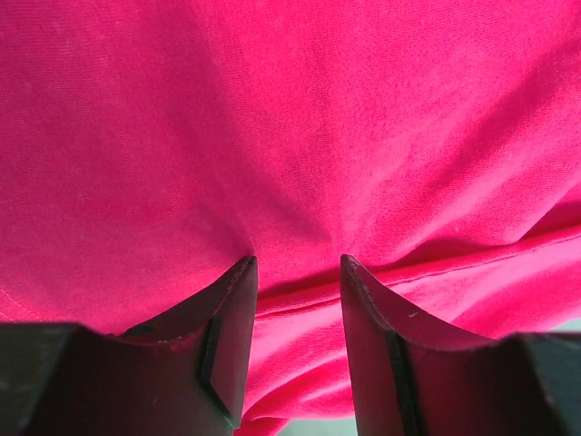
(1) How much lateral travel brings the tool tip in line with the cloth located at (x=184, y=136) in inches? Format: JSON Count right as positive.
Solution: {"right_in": -1.4}
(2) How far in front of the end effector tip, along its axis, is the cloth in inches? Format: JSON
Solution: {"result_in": 0.3}
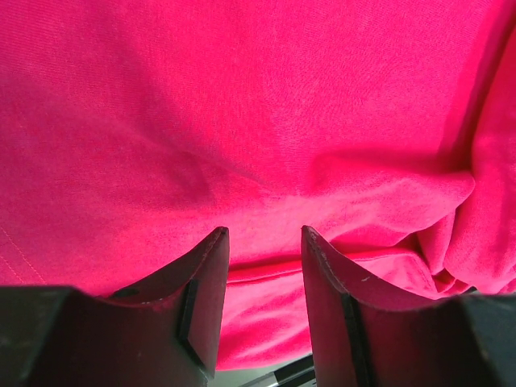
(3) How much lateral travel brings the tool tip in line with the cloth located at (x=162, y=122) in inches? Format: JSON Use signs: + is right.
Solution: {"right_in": -1.5}
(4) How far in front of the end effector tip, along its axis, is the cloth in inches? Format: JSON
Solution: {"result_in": 0.6}
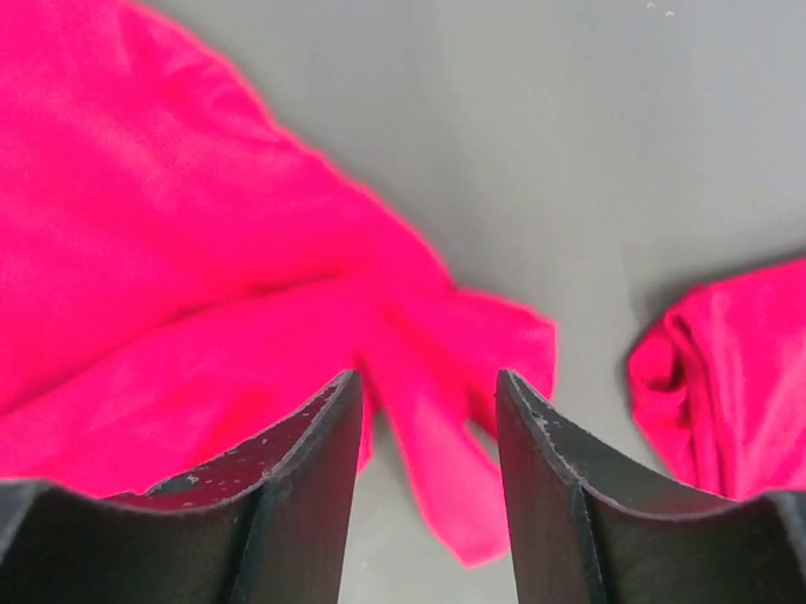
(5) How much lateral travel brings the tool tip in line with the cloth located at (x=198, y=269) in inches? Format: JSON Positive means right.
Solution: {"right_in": -4.0}
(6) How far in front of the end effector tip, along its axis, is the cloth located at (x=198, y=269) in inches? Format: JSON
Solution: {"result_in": 3.3}
